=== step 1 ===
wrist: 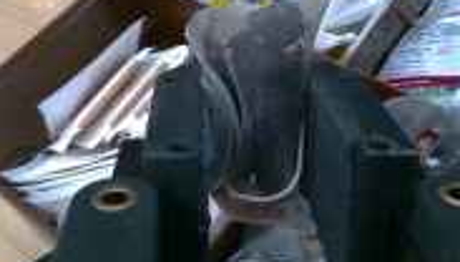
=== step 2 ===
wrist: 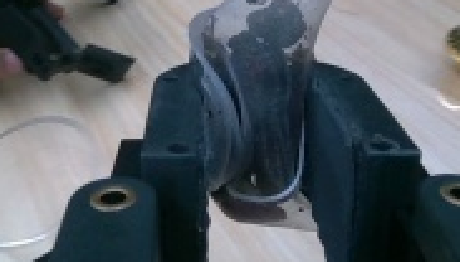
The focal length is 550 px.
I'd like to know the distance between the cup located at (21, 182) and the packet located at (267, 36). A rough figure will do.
12 in

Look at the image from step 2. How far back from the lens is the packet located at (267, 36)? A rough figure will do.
4 in

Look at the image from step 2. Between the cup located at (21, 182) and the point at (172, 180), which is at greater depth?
the cup located at (21, 182)

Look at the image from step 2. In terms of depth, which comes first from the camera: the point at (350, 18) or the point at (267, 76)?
the point at (267, 76)

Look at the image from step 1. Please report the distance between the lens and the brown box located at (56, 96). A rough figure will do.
10 in

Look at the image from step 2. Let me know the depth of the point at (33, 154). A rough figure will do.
15 in

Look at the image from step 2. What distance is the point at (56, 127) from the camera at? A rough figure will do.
16 in

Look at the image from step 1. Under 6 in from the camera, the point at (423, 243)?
yes

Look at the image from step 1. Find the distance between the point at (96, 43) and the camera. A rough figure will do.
11 in

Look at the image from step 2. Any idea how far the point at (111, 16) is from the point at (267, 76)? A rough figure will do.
15 in

